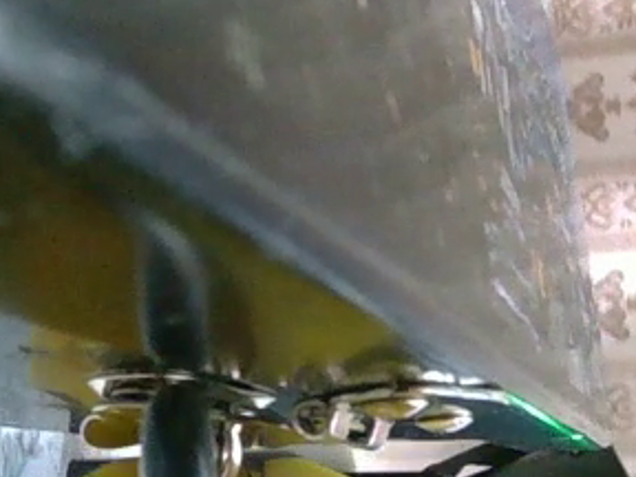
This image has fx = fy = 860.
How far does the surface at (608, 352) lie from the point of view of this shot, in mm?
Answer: 630 millimeters
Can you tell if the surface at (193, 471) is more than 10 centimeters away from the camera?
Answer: No
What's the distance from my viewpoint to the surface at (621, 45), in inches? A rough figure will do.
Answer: 25 inches
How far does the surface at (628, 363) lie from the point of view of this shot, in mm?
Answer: 630 millimeters
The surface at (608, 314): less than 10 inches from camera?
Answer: No
